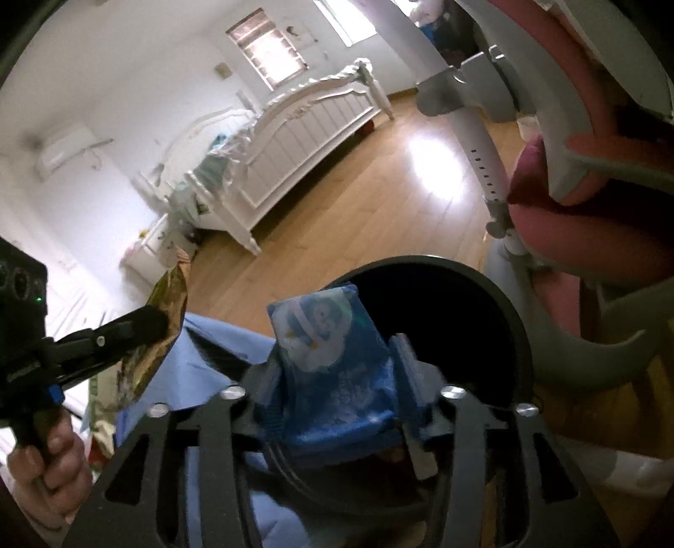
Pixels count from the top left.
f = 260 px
Query: nearer the camera? the point at (167, 183) or the gold wrapper at (169, 295)
Result: The gold wrapper at (169, 295).
Query: Depth reading at the point at (433, 414) (inches)?
Result: Approx. 2.7 in.
Query: Work out how far the point at (292, 271) is from the point at (485, 107). [inches]
Result: Approx. 44.8 in.
